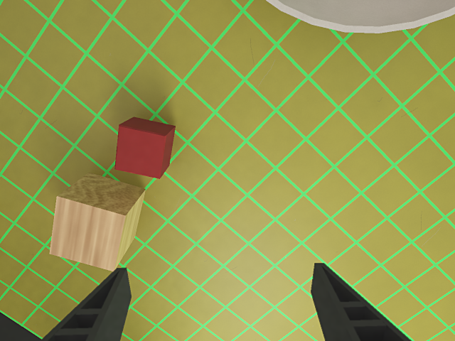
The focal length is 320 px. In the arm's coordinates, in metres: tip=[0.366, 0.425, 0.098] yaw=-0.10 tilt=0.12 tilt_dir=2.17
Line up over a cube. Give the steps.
Cube: pixel (144, 147)
Spot straight below the gripper: (233, 164)
Offset right in the image ≈ -0.057 m
Offset up in the image ≈ 0.021 m
Image right, in the arm's axes = (cos(yaw), sin(yaw)) = (cos(-0.10), sin(-0.10)) = (0.995, -0.100)
Image up, in the arm's axes = (-sin(yaw), cos(yaw)) = (0.100, 0.995)
Move = offset right · image right + offset up · image up = -0.057 · (0.995, -0.100) + 0.021 · (0.100, 0.995) = (-0.055, 0.027) m
Goal = tip + move = (0.366, 0.425) + (-0.055, 0.027) = (0.311, 0.452) m
Length of the move = √((-0.055)² + 0.027²) = 0.061 m
Lined up before the move (within 0.02 m)? 0.061 ≥ 0.02, so no
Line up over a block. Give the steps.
Block: pixel (96, 221)
Spot straight below the gripper: (233, 164)
Offset right in the image ≈ -0.090 m
Offset up in the image ≈ -0.025 m
Image right, in the arm's axes = (cos(yaw), sin(yaw)) = (cos(-0.10), sin(-0.10)) = (0.995, -0.100)
Image up, in the arm's axes = (-sin(yaw), cos(yaw)) = (0.100, 0.995)
Move = offset right · image right + offset up · image up = -0.090 · (0.995, -0.100) + (-0.025) · (0.100, 0.995) = (-0.092, -0.016) m
Goal = tip + move = (0.366, 0.425) + (-0.092, -0.016) = (0.274, 0.409) m
Length of the move = √((-0.092)² + (-0.016)²) = 0.093 m
Lined up before the move (within 0.02 m)? 0.093 ≥ 0.02, so no
